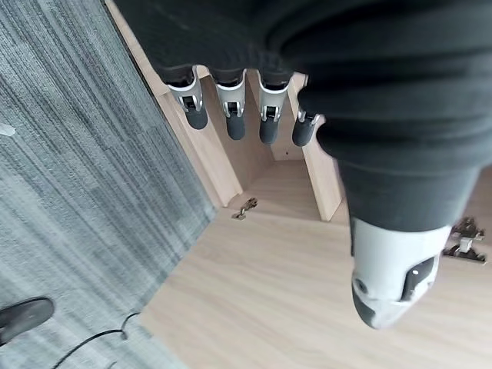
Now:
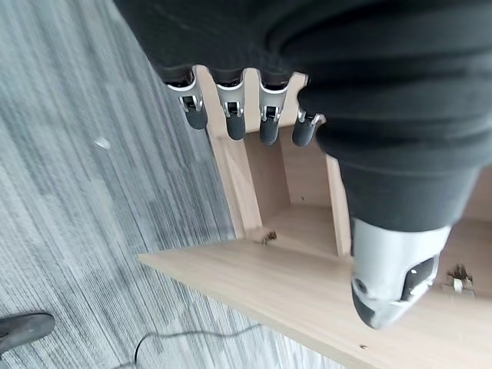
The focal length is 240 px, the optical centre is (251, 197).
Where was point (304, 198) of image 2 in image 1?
[289, 153]
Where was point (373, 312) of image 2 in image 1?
on the gripper
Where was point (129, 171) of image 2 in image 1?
[52, 159]
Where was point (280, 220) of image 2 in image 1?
[263, 183]
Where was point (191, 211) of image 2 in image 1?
[150, 191]
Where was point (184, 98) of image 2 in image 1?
on the gripper
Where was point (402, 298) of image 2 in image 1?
on the gripper
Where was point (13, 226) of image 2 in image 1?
out of view
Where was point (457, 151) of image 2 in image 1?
on the gripper
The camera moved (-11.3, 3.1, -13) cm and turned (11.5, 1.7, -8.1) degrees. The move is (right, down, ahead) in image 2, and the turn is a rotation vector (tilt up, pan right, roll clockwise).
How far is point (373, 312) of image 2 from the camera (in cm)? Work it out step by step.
Match in image 1: it moves with the camera, so can't triangulate
Depth ~ 8.4 cm
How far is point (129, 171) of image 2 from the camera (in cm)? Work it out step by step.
Match in image 1: (52, 159)
Lens distortion: small
Corrected for the turn = (52, 159) rotated by (-11.5, -1.7, 8.1) degrees = (49, 179)
Parallax in x = 49 - 129 = -80 px
Pixels from centre = 49 - 251 = -202 px
Depth = (focal length * move right - pixels from centre * move ahead) / parallax = (240 * (-11.3) - (-202) * (-13)) / (-80) = (-2712 - 2626) / (-80) = -5338 / (-80) = 66.7 cm
